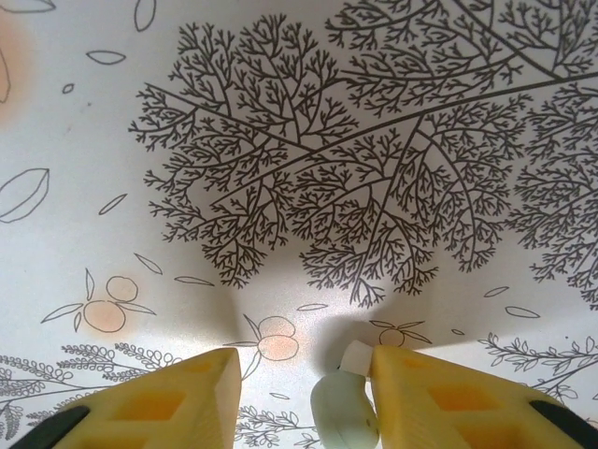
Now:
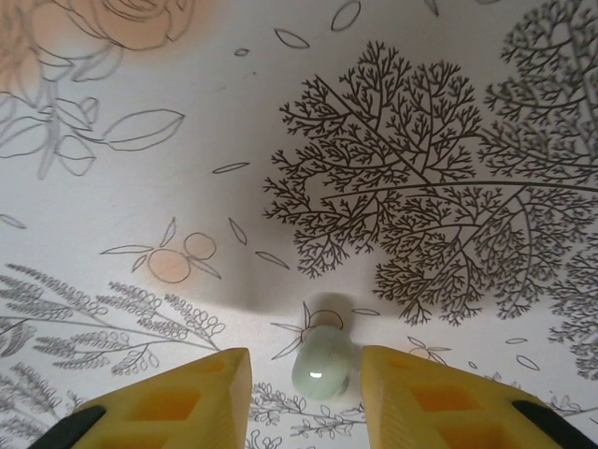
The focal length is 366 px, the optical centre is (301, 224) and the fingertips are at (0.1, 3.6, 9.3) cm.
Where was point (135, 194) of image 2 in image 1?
[43, 257]
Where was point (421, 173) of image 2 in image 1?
[299, 143]
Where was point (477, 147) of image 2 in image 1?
[346, 92]
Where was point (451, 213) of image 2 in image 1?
[352, 174]
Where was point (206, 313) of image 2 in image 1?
[159, 352]
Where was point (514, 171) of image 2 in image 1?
[401, 104]
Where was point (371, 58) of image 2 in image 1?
[190, 43]
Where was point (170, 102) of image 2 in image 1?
[31, 161]
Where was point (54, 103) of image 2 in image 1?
out of view
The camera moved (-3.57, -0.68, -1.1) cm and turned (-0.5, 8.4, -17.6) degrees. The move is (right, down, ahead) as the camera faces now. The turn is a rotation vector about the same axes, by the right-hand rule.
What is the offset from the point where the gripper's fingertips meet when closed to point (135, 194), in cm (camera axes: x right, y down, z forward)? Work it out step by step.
In image 1: (43, 257)
Lens distortion: small
Without the rotation = (43, 257) rotated by (0.5, -8.4, 17.6) degrees = (-44, 159)
Disparity in x = -44 - 135 = -179 px
Pixels from centre = -44 - 301 = -345 px
Depth = (focal length × move right - pixels from centre × move ahead) / disparity = (366 × (-3.57) - (-345) × (-1.1)) / (-179) = (-1306.62 - 379.5) / (-179) = -1686.12 / (-179) = 9.4 cm
Right of the camera = (x - centre x) × depth / focal length = (135 - 301) × 9.4 / 366 = -4.3 cm
Down from the camera = (y - centre y) × depth / focal length = (194 - 224) × 9.4 / 366 = -0.8 cm
Offset = (right, down, depth) - fingertips = (-4.3, -0.8, 9.4) - (0.1, 3.6, 9.3) = (-4.4, -4.4, 0.1) cm
Between the fingers? no
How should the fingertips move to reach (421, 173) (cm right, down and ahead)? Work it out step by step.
In image 1: (299, 143)
Lens distortion: small
Without the rotation = (299, 143) rotated by (0.5, -8.4, 17.6) degrees = (271, 134)
Disparity in x = 271 - 421 = -150 px
Pixels from centre = 271 - 301 = -30 px
Depth = (focal length × move right - pixels from centre × move ahead) / disparity = (366 × (-3.57) - (-30) × (-1.1)) / (-150) = (-1306.62 - 33) / (-150) = -1339.62 / (-150) = 8.9 cm
Right of the camera = (x - centre x) × depth / focal length = (421 - 301) × 8.9 / 366 = 2.9 cm
Down from the camera = (y - centre y) × depth / focal length = (173 - 224) × 8.9 / 366 = -1.2 cm
Offset = (right, down, depth) - fingertips = (2.9, -1.2, 8.9) - (0.1, 3.6, 9.3) = (2.8, -4.8, -0.4) cm
Between the fingers? no
